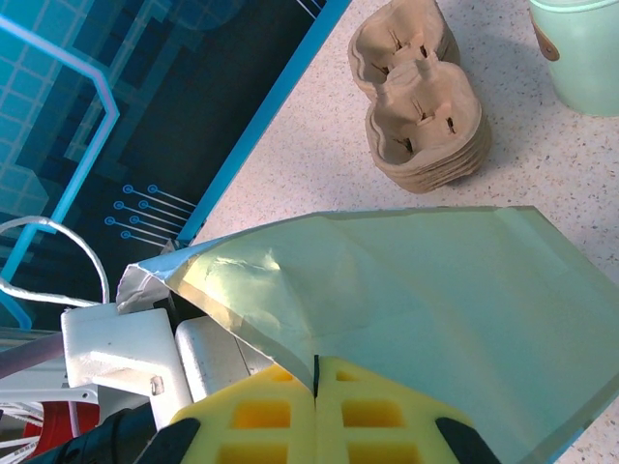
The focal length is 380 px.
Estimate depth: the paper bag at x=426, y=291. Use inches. roughly 5.6 inches
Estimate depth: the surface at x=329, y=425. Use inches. roughly 2.4 inches
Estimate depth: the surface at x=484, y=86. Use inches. roughly 16.7 inches
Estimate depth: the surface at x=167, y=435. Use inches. roughly 2.3 inches
